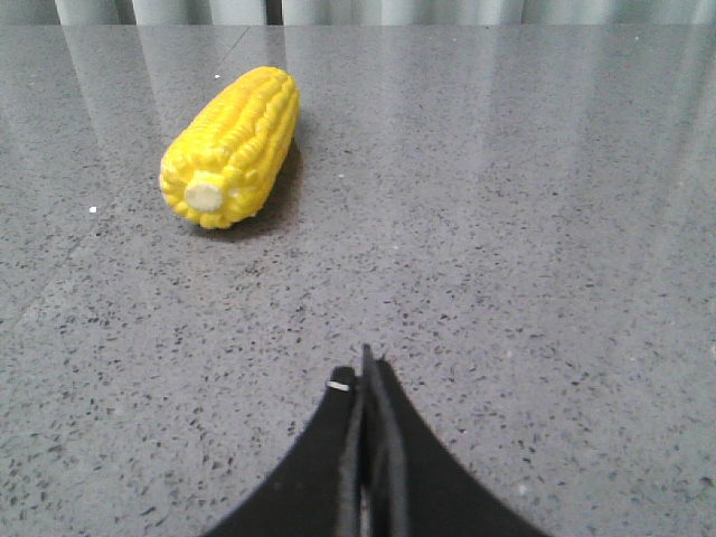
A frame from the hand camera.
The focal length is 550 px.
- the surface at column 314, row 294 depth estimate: 226mm
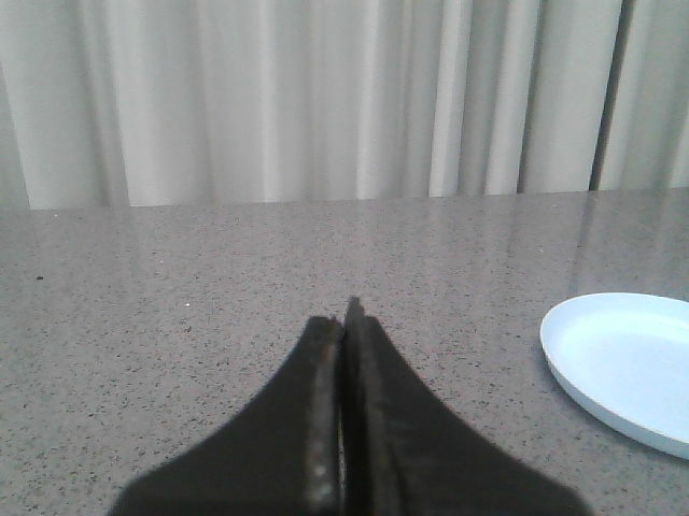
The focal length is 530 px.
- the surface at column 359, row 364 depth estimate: 97mm
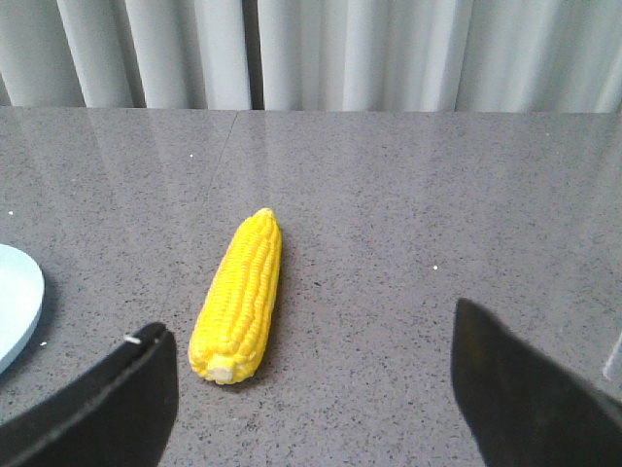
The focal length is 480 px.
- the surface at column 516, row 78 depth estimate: 670mm
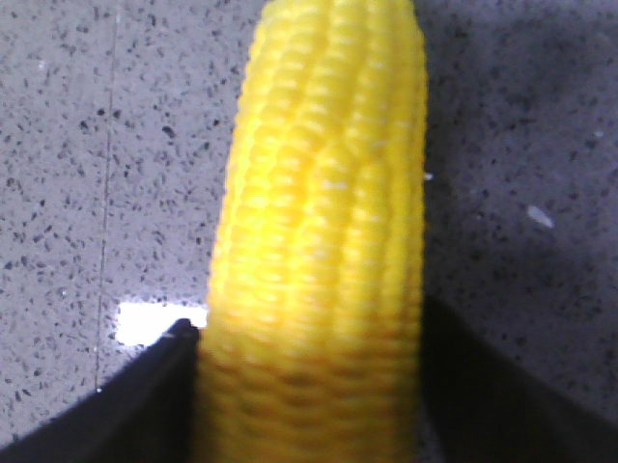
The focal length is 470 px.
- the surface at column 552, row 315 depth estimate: 127mm
